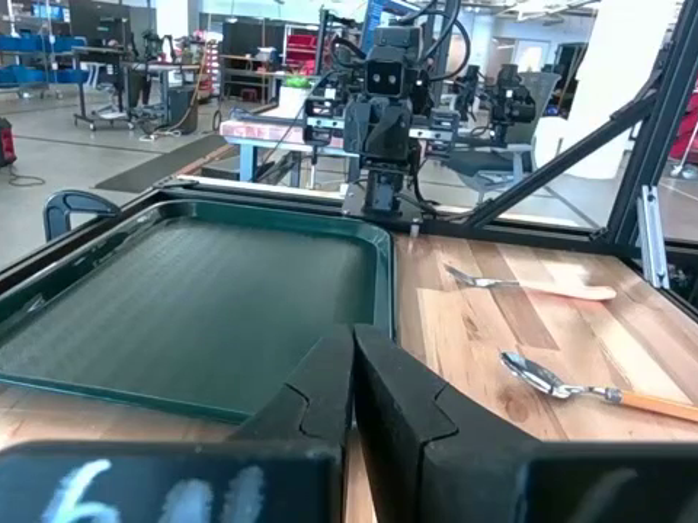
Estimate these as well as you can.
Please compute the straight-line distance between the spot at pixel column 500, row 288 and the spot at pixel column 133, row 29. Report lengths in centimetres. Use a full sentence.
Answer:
The segment joining the spot at pixel column 500, row 288 and the spot at pixel column 133, row 29 has a length of 548.9 centimetres.
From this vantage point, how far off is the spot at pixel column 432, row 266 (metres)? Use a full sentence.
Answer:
The camera sees the spot at pixel column 432, row 266 at a depth of 0.637 metres.
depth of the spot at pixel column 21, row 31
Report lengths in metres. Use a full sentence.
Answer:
The spot at pixel column 21, row 31 lies at roughly 4.474 metres from the camera.
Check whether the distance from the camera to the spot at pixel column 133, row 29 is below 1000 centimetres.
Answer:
Yes
